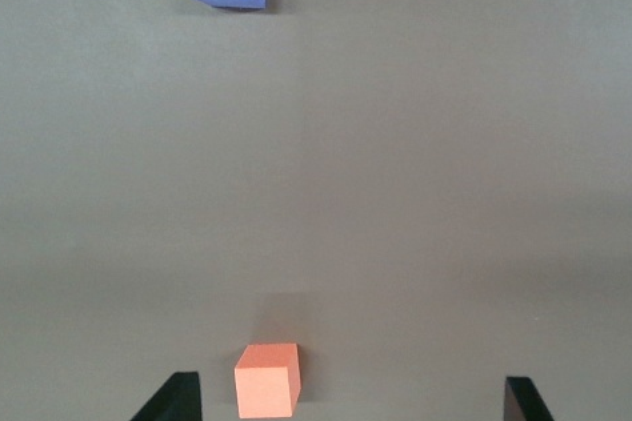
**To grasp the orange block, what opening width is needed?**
2.9 inches

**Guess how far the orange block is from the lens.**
22.8 inches

